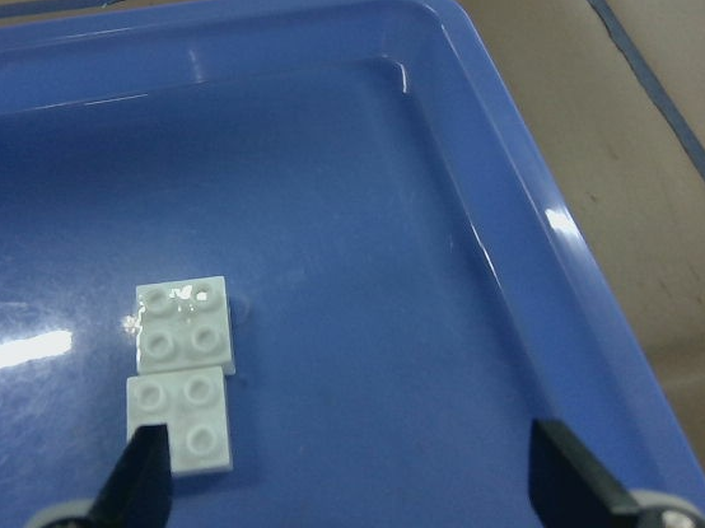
Euclidean distance to the block at (186, 401) from fingertips (centimetres) ... 6.2
